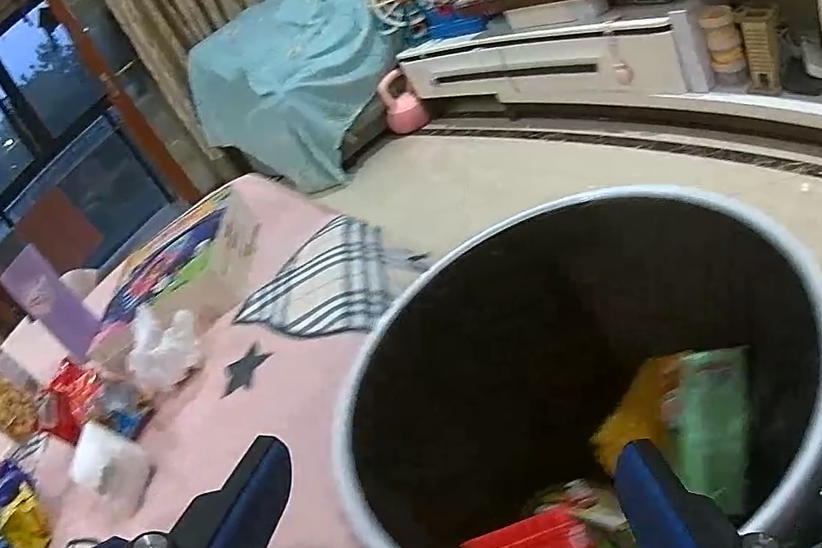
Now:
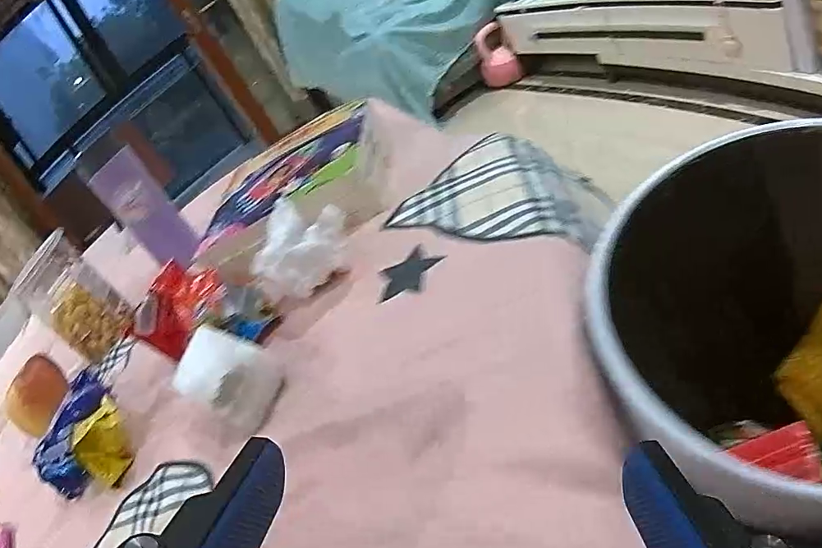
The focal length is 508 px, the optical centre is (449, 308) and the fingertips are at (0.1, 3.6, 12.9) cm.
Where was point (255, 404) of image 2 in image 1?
[130, 491]
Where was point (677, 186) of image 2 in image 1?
[460, 275]
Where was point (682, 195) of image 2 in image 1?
[466, 284]
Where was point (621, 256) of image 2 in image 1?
[384, 361]
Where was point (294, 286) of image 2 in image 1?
[160, 382]
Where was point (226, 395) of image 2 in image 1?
[105, 484]
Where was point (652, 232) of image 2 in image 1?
[428, 327]
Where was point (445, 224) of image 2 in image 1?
[276, 321]
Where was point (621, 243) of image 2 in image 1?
[384, 348]
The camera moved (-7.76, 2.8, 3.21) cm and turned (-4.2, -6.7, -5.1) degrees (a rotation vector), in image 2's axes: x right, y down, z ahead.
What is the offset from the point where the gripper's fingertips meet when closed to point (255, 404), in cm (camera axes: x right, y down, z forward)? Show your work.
Match in image 1: (130, 491)
Lens distortion: too large to triangulate
Depth ~ 27.3 cm
Right of the camera ~ -11.1 cm
Down from the camera ~ 5.5 cm
From the fingertips = (right, down, depth) - fingertips = (-11.1, 5.5, 27.3) - (0.1, 3.6, 12.9) = (-11.2, 1.9, 14.4) cm
Between the fingers? no
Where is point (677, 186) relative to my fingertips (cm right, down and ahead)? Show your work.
Match in image 1: (460, 275)
Lens distortion: too large to triangulate
Depth ~ 22.5 cm
Right of the camera ~ 11.2 cm
Down from the camera ~ -6.0 cm
From the fingertips = (right, down, depth) - fingertips = (11.2, -6.0, 22.5) - (0.1, 3.6, 12.9) = (11.1, -9.6, 9.6) cm
Between the fingers? no
